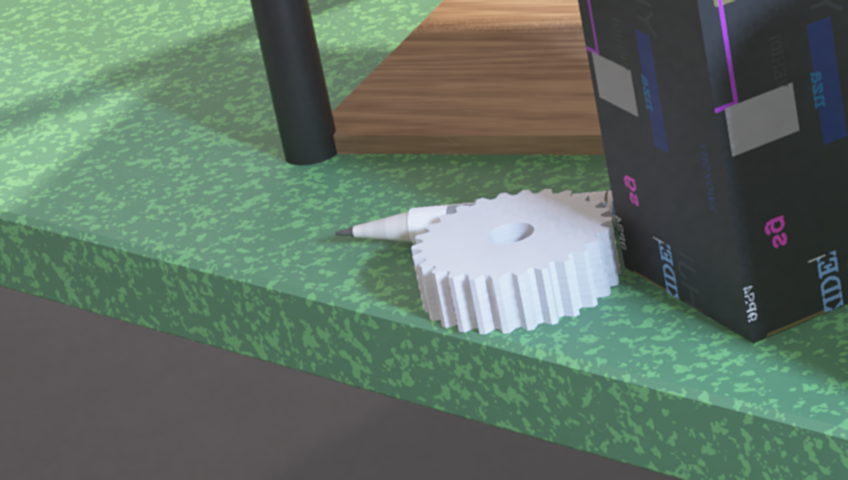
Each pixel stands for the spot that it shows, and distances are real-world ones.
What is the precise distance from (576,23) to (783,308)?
0.240 metres

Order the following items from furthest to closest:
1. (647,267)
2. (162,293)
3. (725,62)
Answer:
(162,293)
(647,267)
(725,62)

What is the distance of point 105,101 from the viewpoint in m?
1.113

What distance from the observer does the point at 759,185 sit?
2.773 ft

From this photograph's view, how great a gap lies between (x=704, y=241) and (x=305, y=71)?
196mm

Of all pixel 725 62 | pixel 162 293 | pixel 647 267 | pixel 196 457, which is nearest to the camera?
pixel 725 62

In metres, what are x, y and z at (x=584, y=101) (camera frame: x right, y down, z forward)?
(0.050, -0.043, 1.017)

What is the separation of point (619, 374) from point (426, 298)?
0.236 ft

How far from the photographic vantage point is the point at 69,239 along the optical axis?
3.338ft

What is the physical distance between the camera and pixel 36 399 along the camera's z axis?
2308mm

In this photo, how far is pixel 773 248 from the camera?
0.853 m

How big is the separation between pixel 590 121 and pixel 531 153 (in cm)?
2.1

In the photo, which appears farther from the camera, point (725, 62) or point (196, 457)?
point (196, 457)

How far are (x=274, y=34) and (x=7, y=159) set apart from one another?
0.400 ft

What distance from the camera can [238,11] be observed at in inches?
46.06

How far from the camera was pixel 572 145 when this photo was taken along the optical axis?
39.19 inches

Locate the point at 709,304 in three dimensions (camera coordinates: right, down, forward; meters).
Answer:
(0.077, 0.017, 0.875)

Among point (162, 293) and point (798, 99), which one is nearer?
point (798, 99)

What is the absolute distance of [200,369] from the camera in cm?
230.3

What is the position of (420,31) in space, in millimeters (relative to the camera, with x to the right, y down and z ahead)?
(-1, -71, 1099)

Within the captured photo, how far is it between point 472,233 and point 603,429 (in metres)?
0.076

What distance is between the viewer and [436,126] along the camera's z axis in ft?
3.348
